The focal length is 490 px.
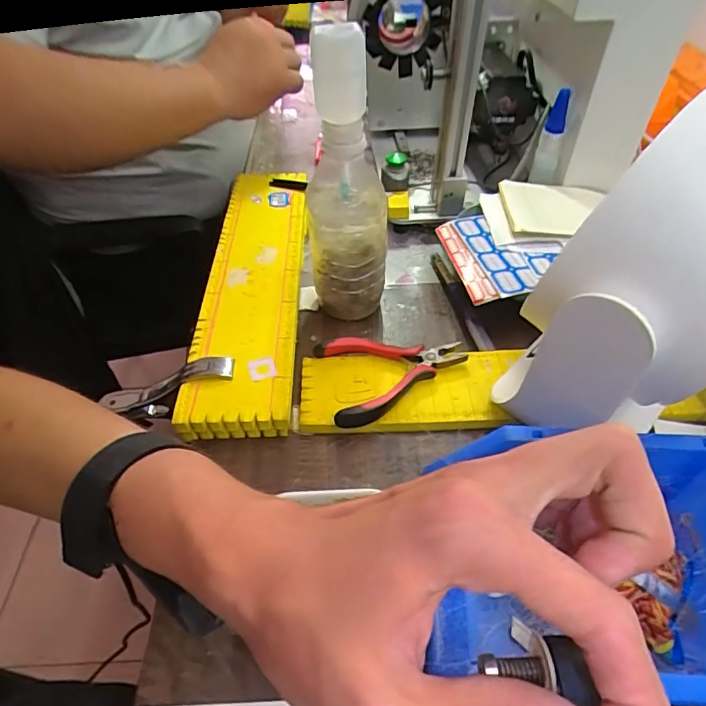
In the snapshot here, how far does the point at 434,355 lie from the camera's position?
0.377 meters

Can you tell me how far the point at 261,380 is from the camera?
0.365m

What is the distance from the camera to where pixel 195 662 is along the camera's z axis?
26.2cm

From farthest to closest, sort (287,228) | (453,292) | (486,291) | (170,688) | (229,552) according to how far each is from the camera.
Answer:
(287,228)
(453,292)
(486,291)
(170,688)
(229,552)

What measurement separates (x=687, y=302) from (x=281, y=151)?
1.893 ft

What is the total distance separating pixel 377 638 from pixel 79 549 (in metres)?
0.151

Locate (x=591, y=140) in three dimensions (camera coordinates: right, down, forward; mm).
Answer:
(220, -196, 452)

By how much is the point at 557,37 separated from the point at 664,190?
36.0cm

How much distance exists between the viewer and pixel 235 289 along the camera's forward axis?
0.441m

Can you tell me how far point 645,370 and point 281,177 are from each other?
0.463 m

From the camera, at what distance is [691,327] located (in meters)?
0.223

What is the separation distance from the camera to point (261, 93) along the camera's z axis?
0.482 metres

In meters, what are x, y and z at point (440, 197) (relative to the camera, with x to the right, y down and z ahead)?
(0.089, -0.158, 0.499)

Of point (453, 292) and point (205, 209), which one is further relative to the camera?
point (205, 209)

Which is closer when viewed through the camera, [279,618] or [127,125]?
[279,618]

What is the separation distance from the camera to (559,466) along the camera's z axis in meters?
0.141

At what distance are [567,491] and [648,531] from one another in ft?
0.070

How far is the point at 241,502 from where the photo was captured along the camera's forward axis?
0.608 ft

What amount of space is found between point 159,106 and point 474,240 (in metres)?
0.491

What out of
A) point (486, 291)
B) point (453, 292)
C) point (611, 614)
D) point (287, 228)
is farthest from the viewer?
point (287, 228)

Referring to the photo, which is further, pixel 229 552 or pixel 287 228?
pixel 287 228

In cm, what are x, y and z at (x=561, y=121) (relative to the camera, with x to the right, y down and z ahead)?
(19.2, -21.3, 45.2)

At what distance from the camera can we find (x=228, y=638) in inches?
10.54
